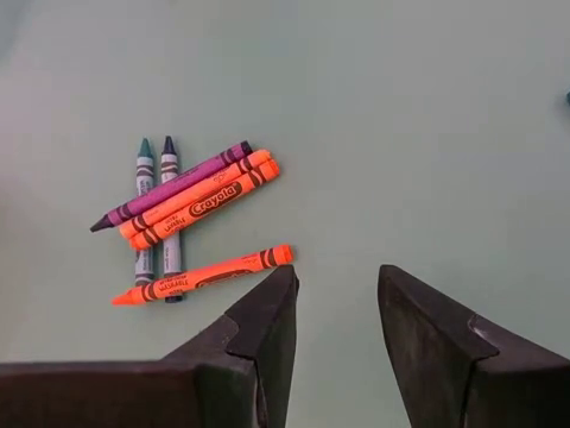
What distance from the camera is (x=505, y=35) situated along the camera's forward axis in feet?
0.58

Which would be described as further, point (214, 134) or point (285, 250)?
point (214, 134)

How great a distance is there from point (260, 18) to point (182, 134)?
0.277 feet

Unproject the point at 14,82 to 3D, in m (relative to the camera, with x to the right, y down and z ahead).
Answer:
(-0.202, -0.098, 0.294)

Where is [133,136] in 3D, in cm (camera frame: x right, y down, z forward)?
(-9.2, -4.7, 23.8)

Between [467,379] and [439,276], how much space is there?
0.347ft

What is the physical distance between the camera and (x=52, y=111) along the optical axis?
270 millimetres

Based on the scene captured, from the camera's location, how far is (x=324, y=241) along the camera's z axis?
0.586ft

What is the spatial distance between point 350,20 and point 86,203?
0.612 ft

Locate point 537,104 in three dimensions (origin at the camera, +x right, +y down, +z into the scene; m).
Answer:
(0.111, -0.048, 0.163)

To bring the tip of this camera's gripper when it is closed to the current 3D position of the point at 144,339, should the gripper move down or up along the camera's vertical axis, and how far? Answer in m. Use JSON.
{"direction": "down", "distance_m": 0.043}

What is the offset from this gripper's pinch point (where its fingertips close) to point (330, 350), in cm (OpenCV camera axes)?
(0.5, 3.8, 5.5)

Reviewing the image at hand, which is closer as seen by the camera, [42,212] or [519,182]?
[519,182]

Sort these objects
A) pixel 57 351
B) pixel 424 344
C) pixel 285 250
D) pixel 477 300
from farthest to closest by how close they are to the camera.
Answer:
pixel 57 351 → pixel 285 250 → pixel 477 300 → pixel 424 344

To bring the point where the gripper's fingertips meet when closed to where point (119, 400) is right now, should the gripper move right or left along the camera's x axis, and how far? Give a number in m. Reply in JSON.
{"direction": "left", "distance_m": 0.030}

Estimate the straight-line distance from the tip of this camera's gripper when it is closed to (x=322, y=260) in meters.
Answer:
0.07

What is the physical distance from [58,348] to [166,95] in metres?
0.16

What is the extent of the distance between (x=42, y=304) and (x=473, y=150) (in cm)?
24.3

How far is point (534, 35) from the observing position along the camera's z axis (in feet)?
0.56

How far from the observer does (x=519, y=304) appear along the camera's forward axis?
145 millimetres

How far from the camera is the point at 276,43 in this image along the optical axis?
22.2cm

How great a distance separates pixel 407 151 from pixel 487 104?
0.04 meters

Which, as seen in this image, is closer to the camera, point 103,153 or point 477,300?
point 477,300

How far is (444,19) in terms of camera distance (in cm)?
19.0

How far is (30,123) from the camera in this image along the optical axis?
0.28 metres

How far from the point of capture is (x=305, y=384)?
163mm

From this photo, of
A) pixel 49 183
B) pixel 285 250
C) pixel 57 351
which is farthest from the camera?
pixel 49 183
